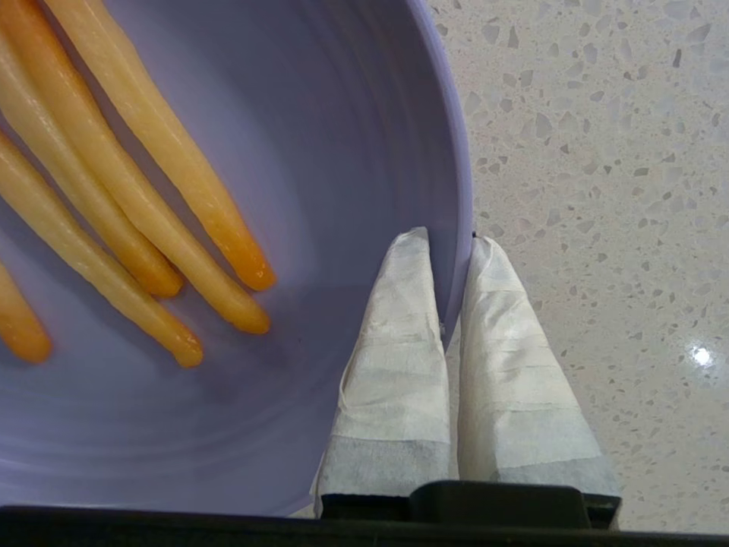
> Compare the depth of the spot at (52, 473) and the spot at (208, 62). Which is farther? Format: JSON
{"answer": "spot at (52, 473)"}
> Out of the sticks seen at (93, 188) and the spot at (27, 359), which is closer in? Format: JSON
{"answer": "sticks seen at (93, 188)"}
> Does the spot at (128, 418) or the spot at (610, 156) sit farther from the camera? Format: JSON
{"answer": "spot at (128, 418)"}
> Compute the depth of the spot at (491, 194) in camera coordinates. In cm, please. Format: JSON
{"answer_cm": 13.1}
